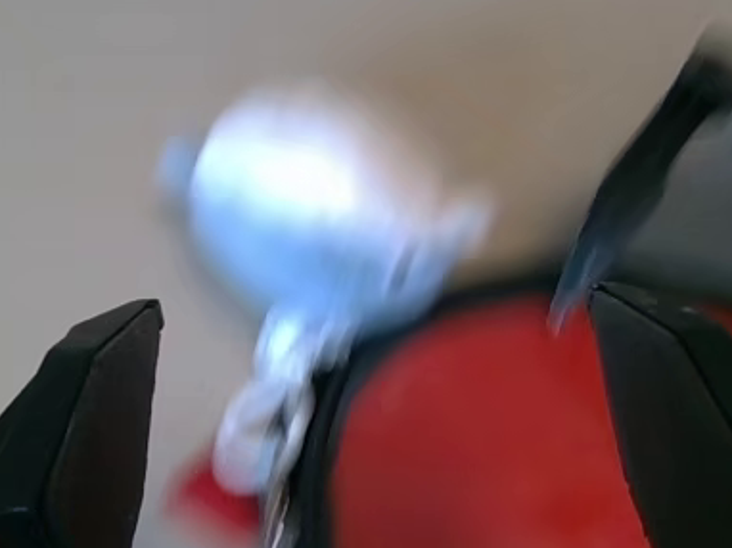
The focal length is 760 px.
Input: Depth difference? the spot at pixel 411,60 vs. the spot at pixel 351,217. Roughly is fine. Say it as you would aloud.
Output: Fifteen centimetres
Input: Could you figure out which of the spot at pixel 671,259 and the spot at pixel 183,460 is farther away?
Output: The spot at pixel 671,259
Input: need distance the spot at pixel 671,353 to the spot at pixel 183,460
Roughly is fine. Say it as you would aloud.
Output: Seventeen centimetres
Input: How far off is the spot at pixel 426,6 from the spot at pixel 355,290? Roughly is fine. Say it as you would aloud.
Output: Twenty-four centimetres
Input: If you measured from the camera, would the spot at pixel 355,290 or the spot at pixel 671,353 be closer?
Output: The spot at pixel 671,353
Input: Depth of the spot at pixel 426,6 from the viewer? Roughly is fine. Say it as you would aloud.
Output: Forty-three centimetres
